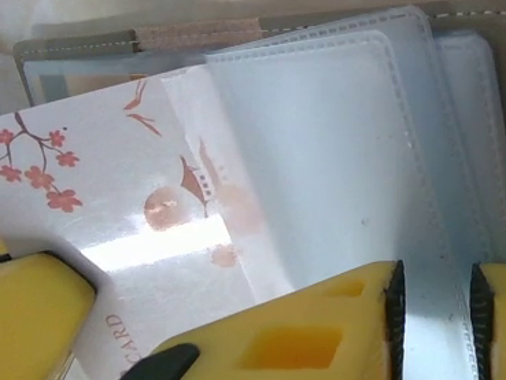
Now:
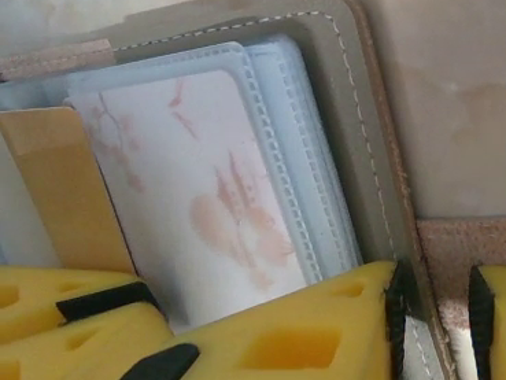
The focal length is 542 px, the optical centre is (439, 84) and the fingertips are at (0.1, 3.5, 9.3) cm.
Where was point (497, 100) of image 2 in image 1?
out of view
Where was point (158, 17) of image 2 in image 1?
[314, 6]
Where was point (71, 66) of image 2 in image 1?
[211, 42]
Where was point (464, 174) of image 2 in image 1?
out of view
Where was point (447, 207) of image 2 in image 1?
out of view
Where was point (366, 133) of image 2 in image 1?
out of view
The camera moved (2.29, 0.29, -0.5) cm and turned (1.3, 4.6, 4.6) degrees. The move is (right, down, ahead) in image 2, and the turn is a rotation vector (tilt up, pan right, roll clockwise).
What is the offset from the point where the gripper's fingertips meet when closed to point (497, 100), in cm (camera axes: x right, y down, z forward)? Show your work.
Match in image 1: out of view, so can't triangulate
Depth ~ 8.1 cm
Right of the camera = (x - centre x) * depth / focal length = (497 - 439) * 8.1 / 542 = 0.9 cm
Down from the camera = (y - centre y) * depth / focal length = (100 - 84) * 8.1 / 542 = 0.2 cm
From the fingertips = (right, down, depth) - fingertips = (0.9, 0.2, 8.1) - (0.1, 3.5, 9.3) = (0.8, -3.3, -1.2) cm
Would closing now pinch that exact spot? no
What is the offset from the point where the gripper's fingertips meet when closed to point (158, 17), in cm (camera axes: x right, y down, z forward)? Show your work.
Match in image 1: (314, 6)
Lens distortion: small
With the camera's turn undone = (314, 6) rotated by (-1.3, -4.6, -4.6) degrees = (262, 29)
Parallax in x = 262 - 158 = 104 px
Pixels from centre = 262 - 439 = -177 px
Depth = (focal length * move right - pixels from centre * move ahead) / parallax = (542 * 2.29 - (-177) * (-0.5)) / 104 = (1241.18 - 88.5) / 104 = 1152.68 / 104 = 11.1 cm
Right of the camera = (x - centre x) * depth / focal length = (158 - 439) * 11.1 / 542 = -5.8 cm
Down from the camera = (y - centre y) * depth / focal length = (17 - 84) * 11.1 / 542 = -1.4 cm
From the fingertips = (right, down, depth) - fingertips = (-5.8, -1.4, 11.1) - (0.1, 3.5, 9.3) = (-5.9, -4.9, 1.8) cm
Would closing now pinch that exact spot? no
